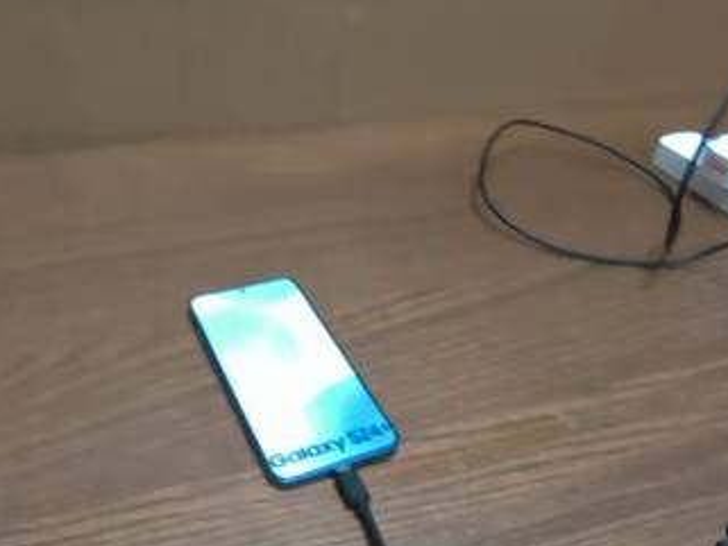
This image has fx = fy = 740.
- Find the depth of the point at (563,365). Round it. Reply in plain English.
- Close to 48 cm.
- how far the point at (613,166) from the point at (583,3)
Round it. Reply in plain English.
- Looks like 17 cm.
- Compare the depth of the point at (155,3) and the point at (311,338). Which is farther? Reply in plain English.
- The point at (155,3), I'd say.
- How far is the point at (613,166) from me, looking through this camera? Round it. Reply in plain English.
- Around 72 cm.
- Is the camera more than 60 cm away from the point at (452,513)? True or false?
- false
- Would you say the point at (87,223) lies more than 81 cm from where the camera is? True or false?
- false
